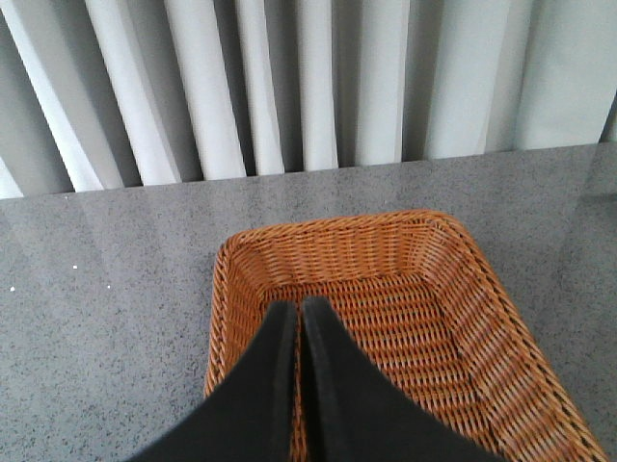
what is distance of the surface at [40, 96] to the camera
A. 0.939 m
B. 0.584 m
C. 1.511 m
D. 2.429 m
B
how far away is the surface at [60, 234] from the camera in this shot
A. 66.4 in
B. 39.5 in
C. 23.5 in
C
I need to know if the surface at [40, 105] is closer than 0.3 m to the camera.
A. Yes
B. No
B
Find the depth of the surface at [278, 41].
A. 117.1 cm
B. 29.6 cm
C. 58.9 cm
C
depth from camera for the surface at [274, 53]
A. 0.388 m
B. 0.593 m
B
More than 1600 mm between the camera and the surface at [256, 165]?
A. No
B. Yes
A
